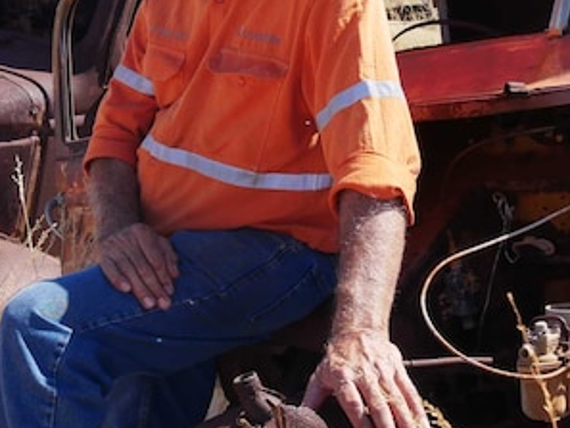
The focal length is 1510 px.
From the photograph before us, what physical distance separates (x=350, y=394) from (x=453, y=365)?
577 millimetres

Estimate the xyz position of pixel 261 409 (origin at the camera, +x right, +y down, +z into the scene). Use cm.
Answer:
(-4, 33, 257)

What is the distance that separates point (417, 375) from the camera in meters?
3.43

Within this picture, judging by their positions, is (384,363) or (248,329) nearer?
(384,363)

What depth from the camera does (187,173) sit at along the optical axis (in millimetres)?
3284

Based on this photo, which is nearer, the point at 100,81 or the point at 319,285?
the point at 319,285

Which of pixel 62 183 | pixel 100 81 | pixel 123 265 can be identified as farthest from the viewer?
pixel 100 81

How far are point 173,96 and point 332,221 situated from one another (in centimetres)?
52

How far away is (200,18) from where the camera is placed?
331 centimetres

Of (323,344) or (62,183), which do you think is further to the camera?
(62,183)

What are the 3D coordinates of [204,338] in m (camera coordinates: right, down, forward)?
(-0.17, 0.26, 3.14)

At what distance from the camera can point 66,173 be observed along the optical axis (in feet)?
14.9

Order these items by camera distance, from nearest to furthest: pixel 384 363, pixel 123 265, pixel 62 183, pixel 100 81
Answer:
pixel 384 363 < pixel 123 265 < pixel 62 183 < pixel 100 81

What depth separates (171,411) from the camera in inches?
132

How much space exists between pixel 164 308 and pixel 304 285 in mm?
299

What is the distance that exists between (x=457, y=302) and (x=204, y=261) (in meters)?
0.66

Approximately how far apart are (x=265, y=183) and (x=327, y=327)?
1.08 ft

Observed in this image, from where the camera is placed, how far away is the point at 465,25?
4.91 meters

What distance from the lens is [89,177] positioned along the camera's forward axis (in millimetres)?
3492

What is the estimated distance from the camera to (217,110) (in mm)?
3232

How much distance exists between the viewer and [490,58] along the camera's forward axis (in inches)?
139

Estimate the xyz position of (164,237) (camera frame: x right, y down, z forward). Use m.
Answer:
(-0.26, 0.05, 3.23)

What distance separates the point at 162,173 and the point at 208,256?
301 millimetres
